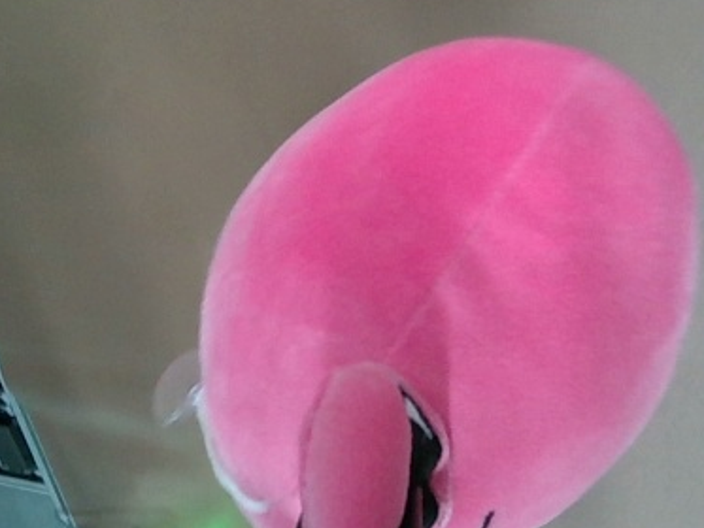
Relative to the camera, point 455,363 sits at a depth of 16 cm.
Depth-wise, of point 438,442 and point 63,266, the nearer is point 438,442.
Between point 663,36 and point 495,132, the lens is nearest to point 495,132.
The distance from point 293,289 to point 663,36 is 40 cm.
